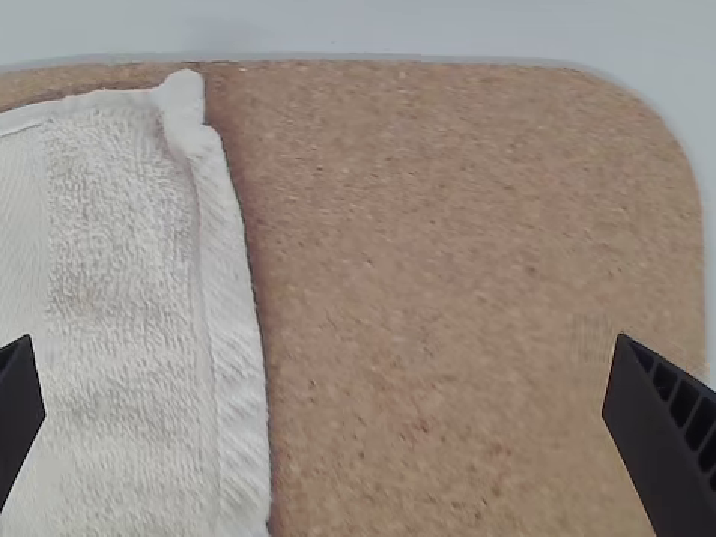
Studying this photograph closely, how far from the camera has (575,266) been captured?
0.702 feet

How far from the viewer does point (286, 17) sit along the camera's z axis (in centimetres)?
23.9

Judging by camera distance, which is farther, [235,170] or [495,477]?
[235,170]

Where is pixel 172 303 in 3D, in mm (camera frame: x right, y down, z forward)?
(-50, 9, 222)

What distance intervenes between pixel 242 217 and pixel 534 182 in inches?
3.14

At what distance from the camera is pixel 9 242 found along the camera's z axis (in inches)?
9.05

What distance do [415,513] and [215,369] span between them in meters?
0.07

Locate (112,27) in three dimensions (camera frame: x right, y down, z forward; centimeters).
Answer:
(-7.8, -7.6, 24.4)

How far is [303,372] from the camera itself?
215 mm

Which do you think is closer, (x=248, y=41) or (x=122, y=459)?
(x=122, y=459)

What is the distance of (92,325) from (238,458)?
56 mm

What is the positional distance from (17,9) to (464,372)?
0.19 m

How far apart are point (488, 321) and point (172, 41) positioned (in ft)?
0.41

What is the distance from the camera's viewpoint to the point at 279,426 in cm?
21.3

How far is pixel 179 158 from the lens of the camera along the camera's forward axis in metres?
0.23

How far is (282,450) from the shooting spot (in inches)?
8.36

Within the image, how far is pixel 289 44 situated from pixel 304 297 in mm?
76

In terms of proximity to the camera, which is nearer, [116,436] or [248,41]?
[116,436]

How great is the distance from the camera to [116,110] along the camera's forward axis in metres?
0.23

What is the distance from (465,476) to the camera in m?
0.21

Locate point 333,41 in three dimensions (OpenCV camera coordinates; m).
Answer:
(-0.007, -0.067, 0.236)
